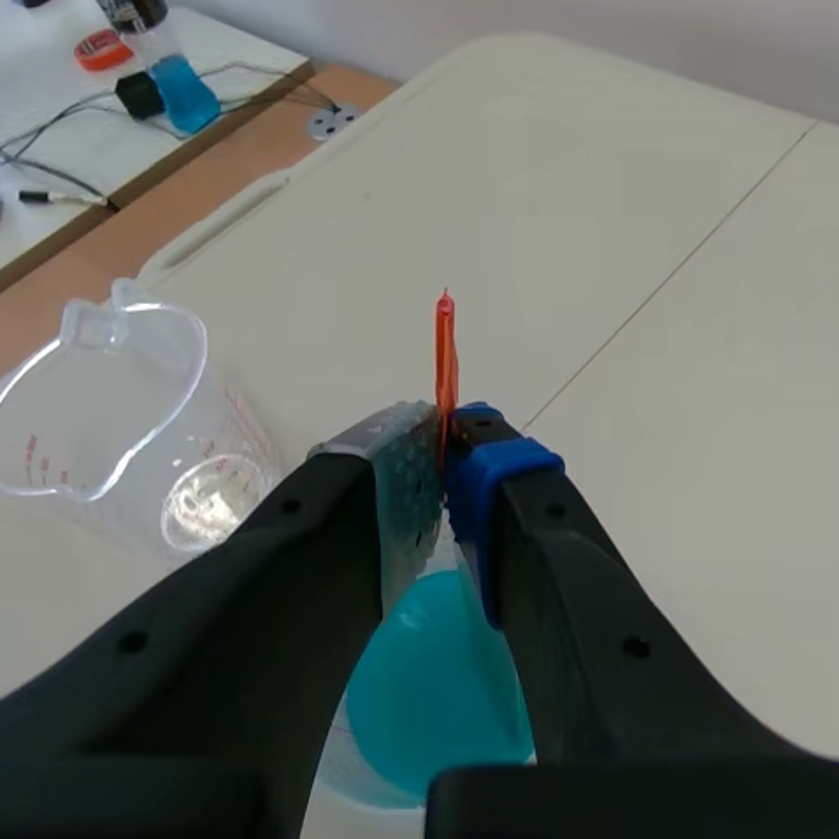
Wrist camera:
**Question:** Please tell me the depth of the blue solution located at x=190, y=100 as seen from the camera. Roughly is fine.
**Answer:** Looks like 89 centimeters.

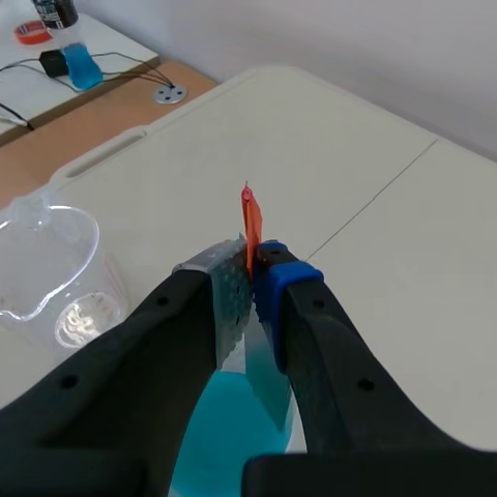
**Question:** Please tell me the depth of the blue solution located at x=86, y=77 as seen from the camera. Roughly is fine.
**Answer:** Looks like 90 centimeters.

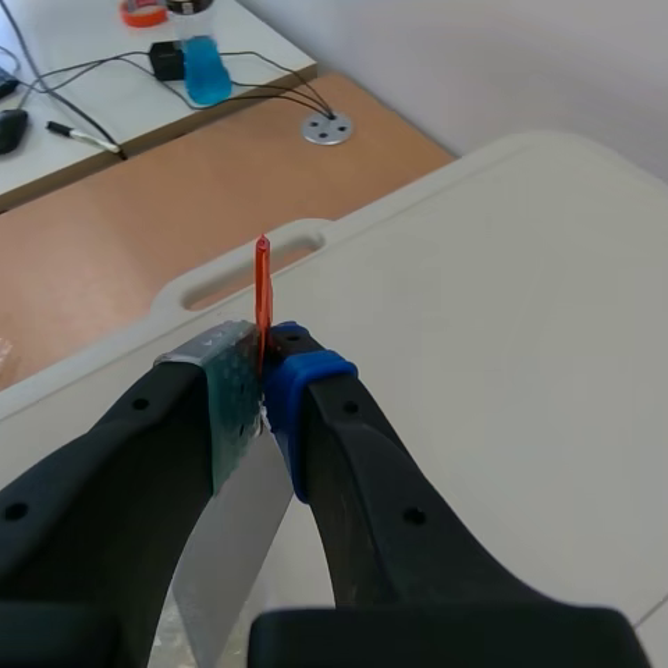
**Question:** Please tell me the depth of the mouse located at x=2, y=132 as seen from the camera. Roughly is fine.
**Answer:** Looks like 77 centimeters.

